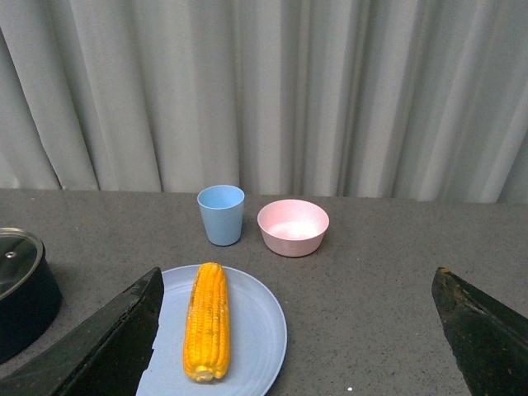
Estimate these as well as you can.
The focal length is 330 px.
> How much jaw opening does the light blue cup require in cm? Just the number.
6.7
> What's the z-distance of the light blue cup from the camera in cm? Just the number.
53.6
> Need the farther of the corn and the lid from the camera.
lid
